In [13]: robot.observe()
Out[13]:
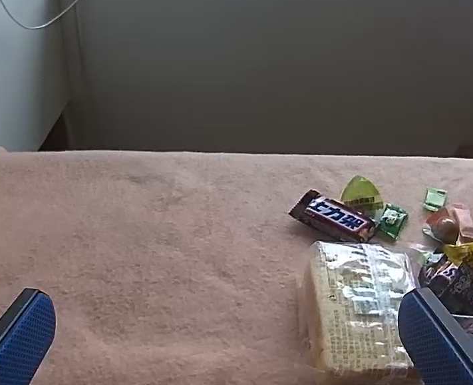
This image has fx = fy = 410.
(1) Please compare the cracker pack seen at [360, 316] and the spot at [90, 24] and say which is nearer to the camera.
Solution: It looks like the cracker pack seen at [360, 316] is nearer.
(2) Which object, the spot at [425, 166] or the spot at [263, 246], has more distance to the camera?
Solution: The spot at [425, 166] is the farther one.
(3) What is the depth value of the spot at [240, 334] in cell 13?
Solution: About 27.6 cm.
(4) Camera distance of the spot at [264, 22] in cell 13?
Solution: Close to 76.0 cm.
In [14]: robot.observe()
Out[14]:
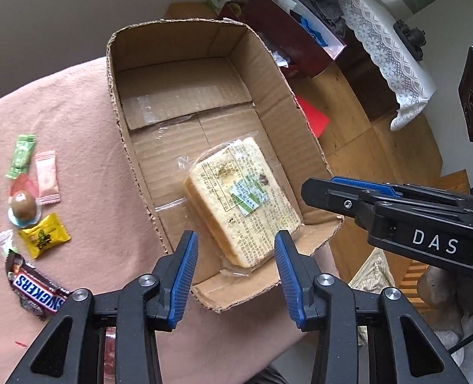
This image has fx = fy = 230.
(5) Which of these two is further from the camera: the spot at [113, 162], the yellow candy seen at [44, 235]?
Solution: I'd go with the spot at [113, 162].
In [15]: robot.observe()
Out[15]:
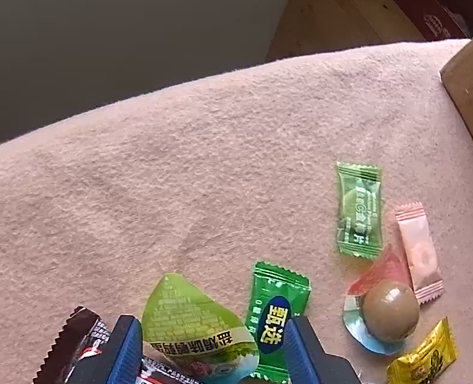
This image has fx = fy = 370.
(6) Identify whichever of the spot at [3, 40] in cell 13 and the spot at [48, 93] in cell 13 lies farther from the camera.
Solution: The spot at [48, 93] in cell 13 is farther.
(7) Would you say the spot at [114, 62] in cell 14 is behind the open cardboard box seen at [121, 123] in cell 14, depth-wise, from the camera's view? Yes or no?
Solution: Yes
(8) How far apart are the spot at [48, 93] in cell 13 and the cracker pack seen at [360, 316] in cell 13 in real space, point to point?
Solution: Looks like 69.7 cm.
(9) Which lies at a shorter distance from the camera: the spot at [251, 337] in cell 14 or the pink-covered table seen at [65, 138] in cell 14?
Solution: Should be the pink-covered table seen at [65, 138] in cell 14.
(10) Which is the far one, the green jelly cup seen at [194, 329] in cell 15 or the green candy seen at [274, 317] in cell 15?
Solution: The green candy lies farther out.
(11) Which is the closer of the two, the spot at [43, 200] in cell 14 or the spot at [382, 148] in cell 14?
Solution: The spot at [43, 200] in cell 14 is nearer the lens.
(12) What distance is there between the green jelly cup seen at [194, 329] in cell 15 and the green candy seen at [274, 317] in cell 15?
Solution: Close to 3.9 cm.
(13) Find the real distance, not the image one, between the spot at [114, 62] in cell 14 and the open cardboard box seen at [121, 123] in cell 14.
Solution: Roughly 10.4 cm in a straight line.
